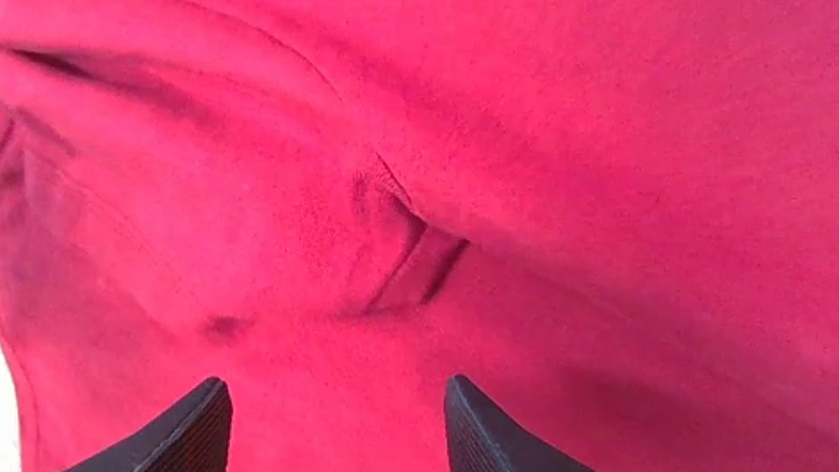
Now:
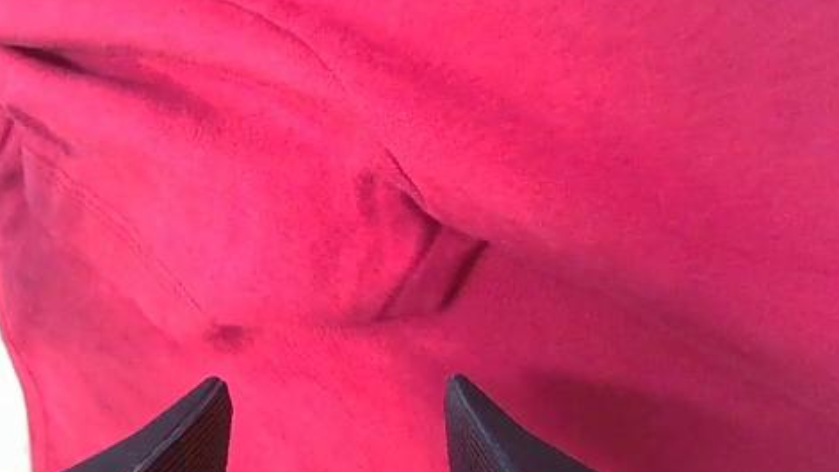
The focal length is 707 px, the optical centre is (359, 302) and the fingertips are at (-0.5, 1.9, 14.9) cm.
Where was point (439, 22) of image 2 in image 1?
[427, 42]
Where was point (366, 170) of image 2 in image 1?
[359, 173]
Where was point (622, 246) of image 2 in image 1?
[587, 245]
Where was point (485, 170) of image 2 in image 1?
[467, 175]
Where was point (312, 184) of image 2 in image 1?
[308, 186]
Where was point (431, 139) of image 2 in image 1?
[419, 147]
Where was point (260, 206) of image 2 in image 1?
[259, 205]
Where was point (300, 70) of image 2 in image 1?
[299, 81]
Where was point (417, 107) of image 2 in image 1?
[407, 118]
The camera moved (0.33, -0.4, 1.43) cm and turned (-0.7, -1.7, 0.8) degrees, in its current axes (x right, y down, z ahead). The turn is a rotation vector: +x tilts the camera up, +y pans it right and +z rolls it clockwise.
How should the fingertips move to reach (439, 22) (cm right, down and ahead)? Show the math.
Match in image 1: (427, 42)
Lens distortion: small
With the camera's turn undone = (427, 42) rotated by (0.7, 1.7, -0.8) degrees = (445, 30)
Parallax in y = 30 - 22 = 8 px, too small to triangulate
Estimated depth ~ 15.2 cm
Right of the camera = (x - centre x) * depth / focal length = (439 - 359) * 15.2 / 707 = 1.7 cm
Down from the camera = (y - centre y) * depth / focal length = (22 - 302) * 15.2 / 707 = -6.0 cm
From the fingertips = (right, down, depth) - fingertips = (1.7, -6.0, 15.2) - (-0.5, 1.9, 14.9) = (2.2, -7.9, 0.3) cm
Between the fingers? no
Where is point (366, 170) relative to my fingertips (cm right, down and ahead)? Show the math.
Match in image 1: (359, 173)
Lens distortion: small
With the camera's turn undone = (359, 173) rotated by (0.7, 1.7, -0.8) degrees = (378, 164)
Parallax in x = 378 - 366 = 12 px
Pixels from centre = 378 - 359 = 19 px
Depth = (focal length * move right - pixels from centre * move ahead) / parallax = (707 * 0.33 - 19 * 1.43) / 12 = (233.31 - 27.17) / 12 = 206.14 / 12 = 17.2 cm
Right of the camera = (x - centre x) * depth / focal length = (366 - 359) * 17.2 / 707 = 0.2 cm
Down from the camera = (y - centre y) * depth / focal length = (170 - 302) * 17.2 / 707 = -3.2 cm
From the fingertips = (right, down, depth) - fingertips = (0.2, -3.2, 17.2) - (-0.5, 1.9, 14.9) = (0.7, -5.1, 2.3) cm
Between the fingers? no
